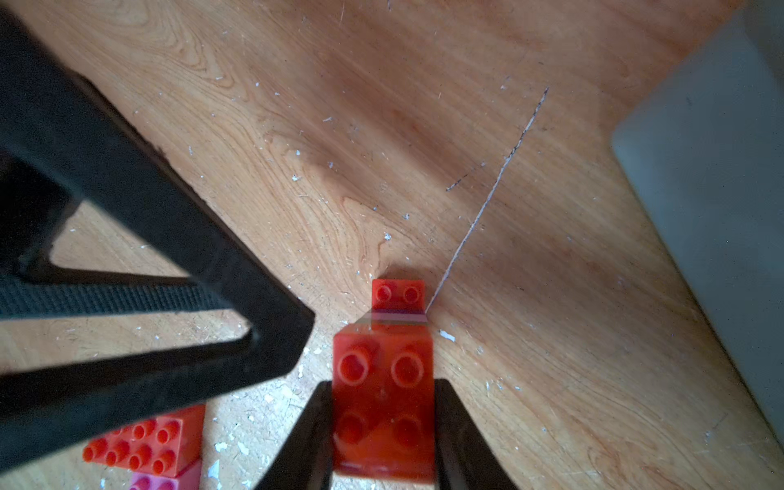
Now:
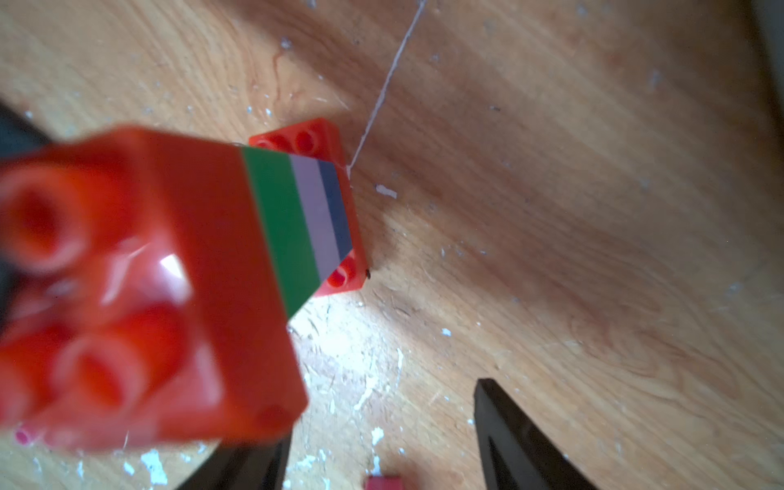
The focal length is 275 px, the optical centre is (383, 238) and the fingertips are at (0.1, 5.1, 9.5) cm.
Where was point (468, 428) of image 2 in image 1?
out of view
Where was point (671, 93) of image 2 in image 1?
[633, 290]
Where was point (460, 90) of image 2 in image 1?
[497, 275]
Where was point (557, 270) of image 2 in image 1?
[574, 408]
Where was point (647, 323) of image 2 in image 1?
[649, 459]
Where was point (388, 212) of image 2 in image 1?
[448, 350]
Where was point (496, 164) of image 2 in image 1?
[523, 324]
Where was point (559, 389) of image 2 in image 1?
out of view
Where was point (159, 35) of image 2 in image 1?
[308, 223]
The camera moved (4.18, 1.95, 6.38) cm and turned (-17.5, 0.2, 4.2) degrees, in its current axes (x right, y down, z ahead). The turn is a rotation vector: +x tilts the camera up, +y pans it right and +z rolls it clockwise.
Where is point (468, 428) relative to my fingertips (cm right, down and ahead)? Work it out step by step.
In image 1: out of view, so can't triangulate
Depth ≈ 14.2 cm
Right of the camera ≈ 4.4 cm
Down from the camera ≈ 9.2 cm
Offset = (right, down, depth) - fingertips = (4.4, 9.2, 14.2) - (0.1, 5.1, 9.5) = (4.3, 4.1, 4.7) cm
Between the fingers? no
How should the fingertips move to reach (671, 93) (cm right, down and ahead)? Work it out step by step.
In image 1: (633, 290)
Lens distortion: small, but non-square pixels can throw off triangulation
Depth ≈ 10.8 cm
Right of the camera ≈ 11.4 cm
Down from the camera ≈ -5.3 cm
Offset = (right, down, depth) - fingertips = (11.4, -5.3, 10.8) - (0.1, 5.1, 9.5) = (11.3, -10.4, 1.3) cm
Between the fingers? no
